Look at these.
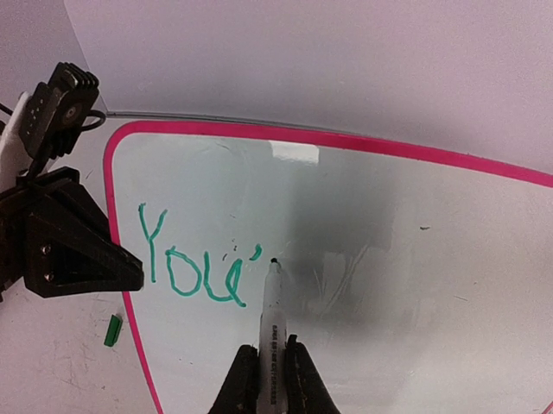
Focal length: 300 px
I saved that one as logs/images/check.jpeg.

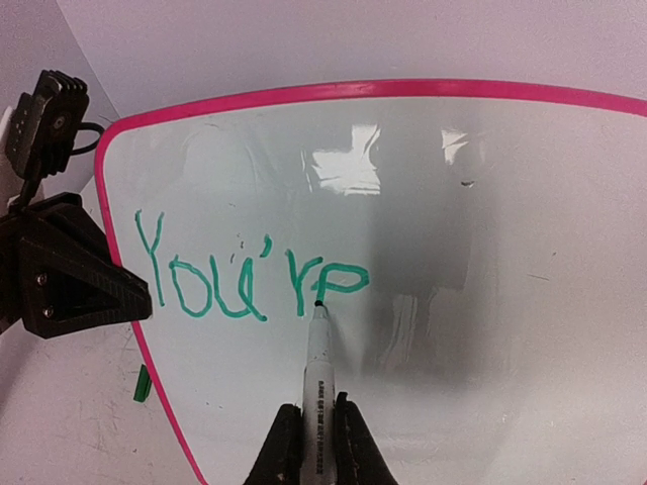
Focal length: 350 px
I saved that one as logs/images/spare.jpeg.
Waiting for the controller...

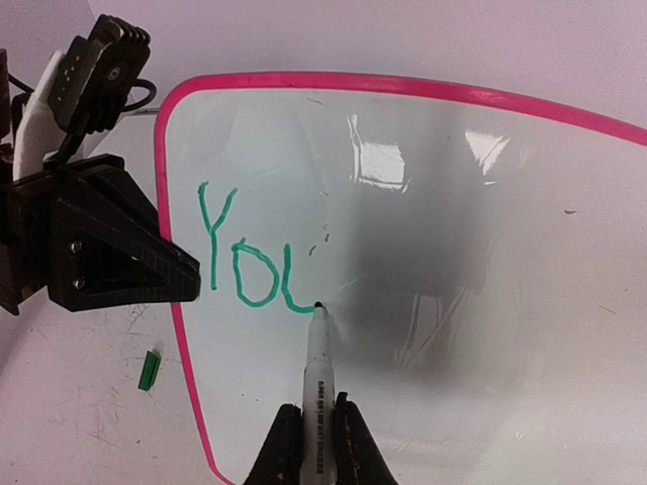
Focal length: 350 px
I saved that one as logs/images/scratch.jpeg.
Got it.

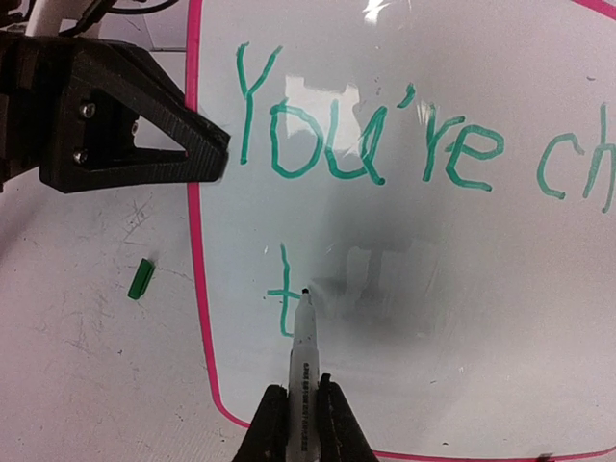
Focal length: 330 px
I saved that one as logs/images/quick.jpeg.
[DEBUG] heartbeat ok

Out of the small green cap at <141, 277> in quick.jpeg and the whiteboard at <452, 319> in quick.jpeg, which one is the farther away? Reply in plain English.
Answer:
That would be the small green cap.
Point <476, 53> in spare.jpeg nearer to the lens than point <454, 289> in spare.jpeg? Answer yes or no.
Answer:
no
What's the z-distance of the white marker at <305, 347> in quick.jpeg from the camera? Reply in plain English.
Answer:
10.6 centimeters, roughly.
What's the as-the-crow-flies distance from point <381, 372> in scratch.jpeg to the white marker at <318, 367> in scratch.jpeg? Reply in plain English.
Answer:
Best guess: 4.5 centimeters.
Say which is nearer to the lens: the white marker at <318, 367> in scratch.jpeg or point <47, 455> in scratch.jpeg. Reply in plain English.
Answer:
Closer: the white marker at <318, 367> in scratch.jpeg
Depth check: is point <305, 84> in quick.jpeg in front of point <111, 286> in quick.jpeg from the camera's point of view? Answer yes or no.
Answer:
yes
